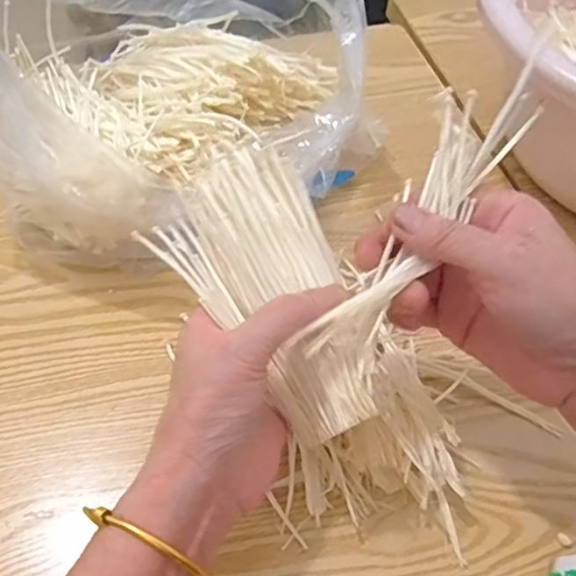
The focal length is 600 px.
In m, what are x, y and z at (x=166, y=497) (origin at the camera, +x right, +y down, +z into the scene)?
(-0.049, 0.085, 0.234)

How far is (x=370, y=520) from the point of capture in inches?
12.45

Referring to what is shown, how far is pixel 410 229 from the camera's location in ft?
0.947

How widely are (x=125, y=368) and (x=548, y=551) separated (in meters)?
0.257

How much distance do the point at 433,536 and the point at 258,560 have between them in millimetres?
92

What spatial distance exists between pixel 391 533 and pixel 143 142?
0.293 metres

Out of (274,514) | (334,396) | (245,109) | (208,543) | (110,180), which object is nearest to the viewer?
(208,543)

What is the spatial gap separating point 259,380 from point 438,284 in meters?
0.113

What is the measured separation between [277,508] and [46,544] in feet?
0.407

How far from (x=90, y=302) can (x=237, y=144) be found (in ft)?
0.559

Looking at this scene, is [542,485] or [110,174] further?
[110,174]

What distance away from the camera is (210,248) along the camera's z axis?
1.042ft

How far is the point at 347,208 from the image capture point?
18.76 inches

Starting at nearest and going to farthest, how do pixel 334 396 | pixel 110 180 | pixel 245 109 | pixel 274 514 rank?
pixel 334 396, pixel 274 514, pixel 110 180, pixel 245 109

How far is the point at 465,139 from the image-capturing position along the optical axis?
29.6 cm

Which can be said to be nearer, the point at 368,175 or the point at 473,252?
the point at 473,252

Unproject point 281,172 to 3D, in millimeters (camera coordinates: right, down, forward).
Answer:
(-4, -55, 303)

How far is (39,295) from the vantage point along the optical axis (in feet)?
1.340

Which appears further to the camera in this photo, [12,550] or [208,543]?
[12,550]

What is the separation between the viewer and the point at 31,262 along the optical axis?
429mm

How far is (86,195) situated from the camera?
37.6 centimetres

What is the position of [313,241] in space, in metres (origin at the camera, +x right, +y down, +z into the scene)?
(0.011, -0.022, 0.299)

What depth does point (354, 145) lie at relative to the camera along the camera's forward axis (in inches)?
19.37
